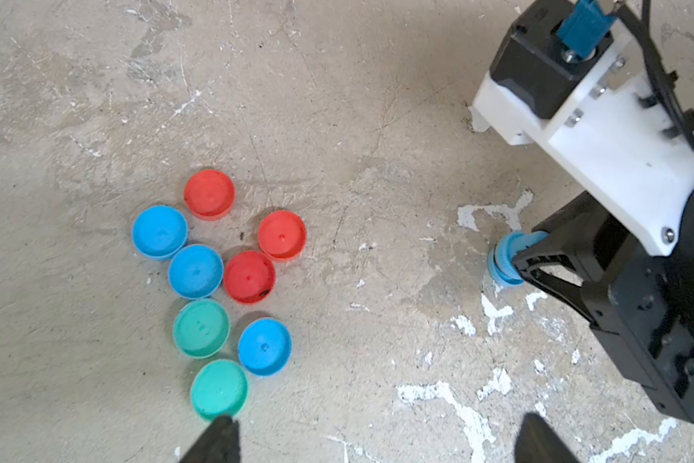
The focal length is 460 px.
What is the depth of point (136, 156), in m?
0.256
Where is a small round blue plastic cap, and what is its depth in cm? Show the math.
Pixel: (266, 339)
Endpoints: (242, 335), (288, 358)
Span in pixels = √((288 - 242)² + (358 - 335)²) = 51 px
Real span ≈ 2.6 cm
Distance = focal length × real span / span in pixels = 460 × 2.6 / 51 = 23.5 cm
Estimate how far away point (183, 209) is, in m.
0.252
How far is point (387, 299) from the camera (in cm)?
26.5
